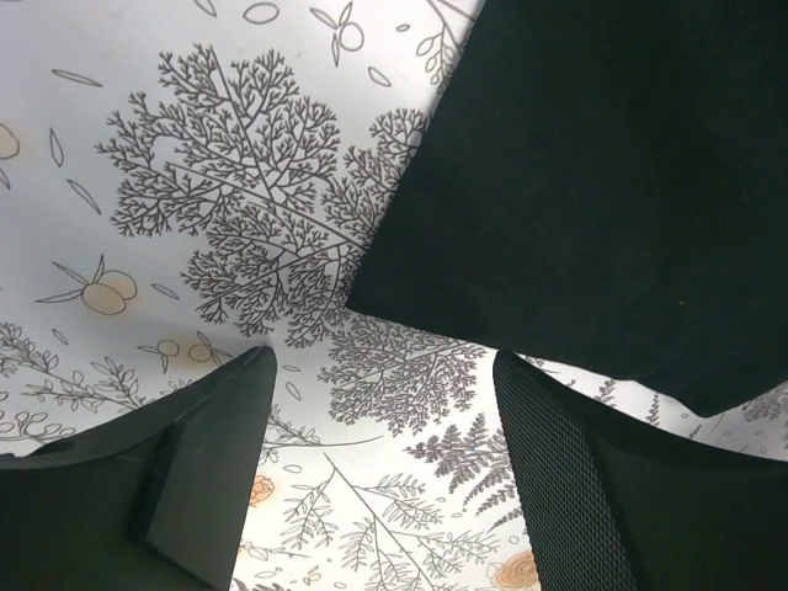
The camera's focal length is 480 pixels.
**Sliding the black cloth at (586, 216) straight sideways out of the frame, which way is the shorter trip, right or left?**
right

**If arms enter from the left and right edges of the photo and the nearer arm always does the grasp, should the right arm take the floral cloth at (206, 153)?**
no

**As a diptych made by cutting this image in two, which panel omits the part of the floral cloth at (206, 153), left or right?**
right

